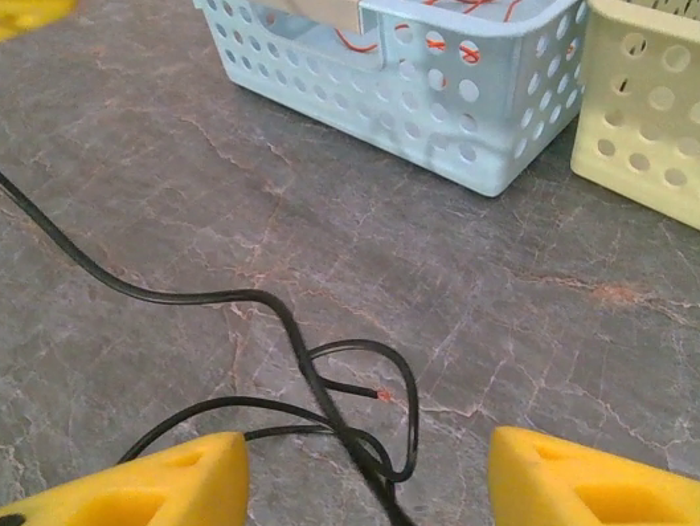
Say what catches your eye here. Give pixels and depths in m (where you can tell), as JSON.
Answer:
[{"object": "black cable", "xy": [200, 297]}, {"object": "grey stone-patterned table", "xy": [531, 342], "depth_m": 0.184}]

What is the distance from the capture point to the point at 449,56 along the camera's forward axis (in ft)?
0.60

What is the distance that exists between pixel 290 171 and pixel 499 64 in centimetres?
12.2

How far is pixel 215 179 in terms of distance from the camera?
265 mm

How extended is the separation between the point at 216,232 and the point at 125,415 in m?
0.09

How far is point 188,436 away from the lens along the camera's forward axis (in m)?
0.18

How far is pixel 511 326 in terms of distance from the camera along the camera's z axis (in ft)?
0.62

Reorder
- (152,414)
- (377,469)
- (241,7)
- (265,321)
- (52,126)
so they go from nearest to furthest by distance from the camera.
(377,469) < (152,414) < (265,321) < (241,7) < (52,126)

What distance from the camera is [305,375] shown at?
18.7 centimetres

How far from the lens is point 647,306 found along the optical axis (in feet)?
0.62

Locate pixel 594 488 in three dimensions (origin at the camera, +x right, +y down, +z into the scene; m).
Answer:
(0.034, 0.031, 0.070)

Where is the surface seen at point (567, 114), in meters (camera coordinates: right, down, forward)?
(0.102, -0.070, 0.238)

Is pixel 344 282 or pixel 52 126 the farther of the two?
pixel 52 126

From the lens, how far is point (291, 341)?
19.7 cm

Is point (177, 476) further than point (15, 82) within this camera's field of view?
No

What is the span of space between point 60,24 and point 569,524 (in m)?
0.49

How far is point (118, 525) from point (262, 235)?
0.552 ft

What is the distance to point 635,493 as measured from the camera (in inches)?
2.75
